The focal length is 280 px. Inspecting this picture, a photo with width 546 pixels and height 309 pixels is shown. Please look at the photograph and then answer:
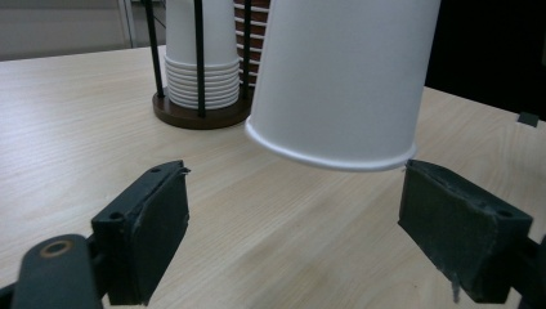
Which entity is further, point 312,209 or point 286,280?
point 312,209

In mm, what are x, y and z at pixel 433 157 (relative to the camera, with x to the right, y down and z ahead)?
(156, 4, 267)

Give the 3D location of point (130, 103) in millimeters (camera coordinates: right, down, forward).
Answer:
(-155, -55, 305)

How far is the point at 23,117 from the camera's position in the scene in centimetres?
25.9

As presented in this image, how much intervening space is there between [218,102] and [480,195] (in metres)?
0.24

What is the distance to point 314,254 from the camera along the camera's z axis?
159 mm

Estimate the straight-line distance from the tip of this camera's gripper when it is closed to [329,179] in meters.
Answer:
0.11

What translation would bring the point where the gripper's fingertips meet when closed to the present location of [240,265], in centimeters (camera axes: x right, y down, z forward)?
(-2.7, 5.3, 3.6)

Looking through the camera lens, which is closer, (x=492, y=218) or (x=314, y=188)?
(x=492, y=218)

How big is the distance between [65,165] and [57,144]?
34mm

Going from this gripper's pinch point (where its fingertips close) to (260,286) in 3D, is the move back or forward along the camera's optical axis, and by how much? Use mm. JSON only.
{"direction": "forward", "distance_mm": 27}

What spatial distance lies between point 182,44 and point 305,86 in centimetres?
19.9

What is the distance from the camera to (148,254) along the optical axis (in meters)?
0.07

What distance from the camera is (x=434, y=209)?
7.3 cm

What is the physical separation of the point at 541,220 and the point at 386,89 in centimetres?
20.7

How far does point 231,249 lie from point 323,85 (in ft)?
0.36

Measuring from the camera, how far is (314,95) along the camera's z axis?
0.09 meters

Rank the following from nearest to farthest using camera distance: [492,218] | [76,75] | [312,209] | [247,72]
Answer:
[492,218]
[312,209]
[247,72]
[76,75]

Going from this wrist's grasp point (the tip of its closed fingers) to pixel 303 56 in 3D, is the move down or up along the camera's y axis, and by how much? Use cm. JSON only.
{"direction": "up", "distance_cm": 3.8}

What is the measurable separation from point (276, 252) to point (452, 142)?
9.75 inches

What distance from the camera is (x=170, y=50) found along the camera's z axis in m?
0.26

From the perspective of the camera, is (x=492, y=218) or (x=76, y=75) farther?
(x=76, y=75)

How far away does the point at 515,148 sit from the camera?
0.984 ft

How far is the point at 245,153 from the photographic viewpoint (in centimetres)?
24.2

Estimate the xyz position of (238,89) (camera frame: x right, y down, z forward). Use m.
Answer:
(-0.035, -0.070, 0.302)

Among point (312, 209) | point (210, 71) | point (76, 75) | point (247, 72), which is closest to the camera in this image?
point (312, 209)

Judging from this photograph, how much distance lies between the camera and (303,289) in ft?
0.46
